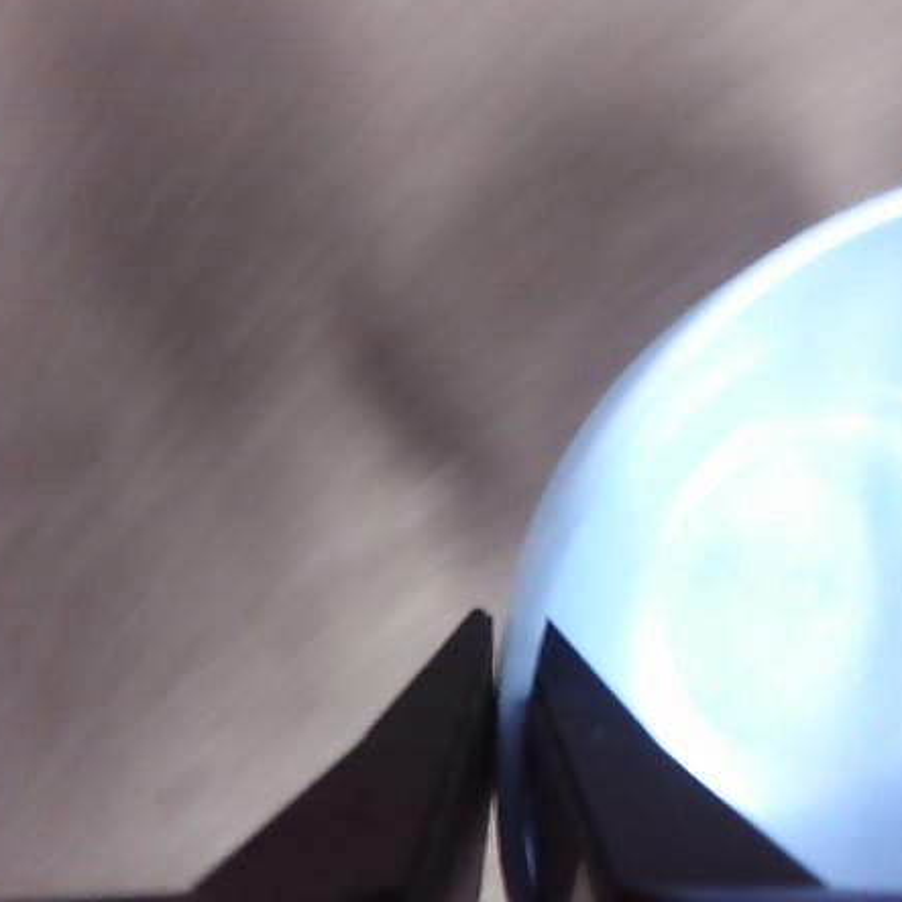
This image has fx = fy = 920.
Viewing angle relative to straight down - 8°
